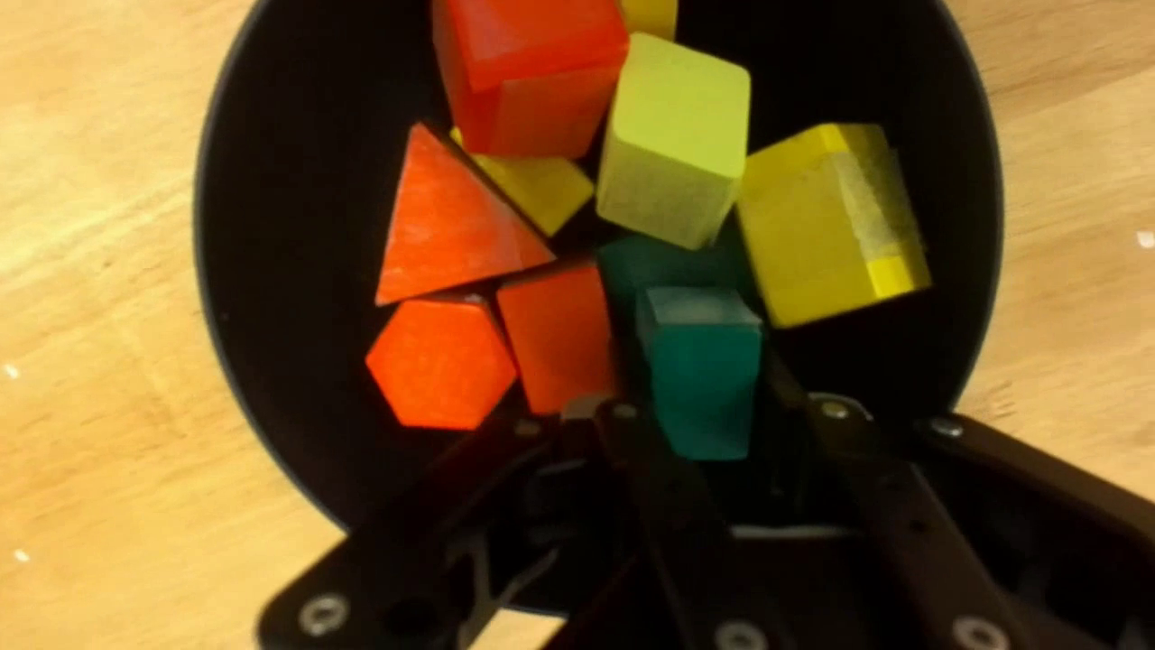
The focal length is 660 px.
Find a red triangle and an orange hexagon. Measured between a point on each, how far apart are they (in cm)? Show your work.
Red triangle: pixel (456, 221), depth ≈ 16.1 cm
Orange hexagon: pixel (442, 366), depth ≈ 17.3 cm
Offset in the image plane ≈ 3.6 cm
Depth offset = 17.3 - 16.1 = 1.2 cm
Straight-line distance = √(offset in the image plane² + depth offset²) = √(3.6² + 1.2²) = 3.8 cm
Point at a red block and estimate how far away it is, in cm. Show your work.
Location: (559, 335)
Opposite edges: (517, 359), (610, 329)
Apparent size = √((610 - 517)² + (359 - 329)²) = 98 px
Actual size ≈ 2.5 cm
Depth = focal length · actual size / apparent size = 660 · 2.5 / 98 = 16.8 cm
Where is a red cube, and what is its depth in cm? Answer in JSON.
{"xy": [541, 82], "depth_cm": 13.5}
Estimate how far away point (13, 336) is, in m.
0.222
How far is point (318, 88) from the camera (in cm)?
15.4
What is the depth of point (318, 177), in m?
0.167
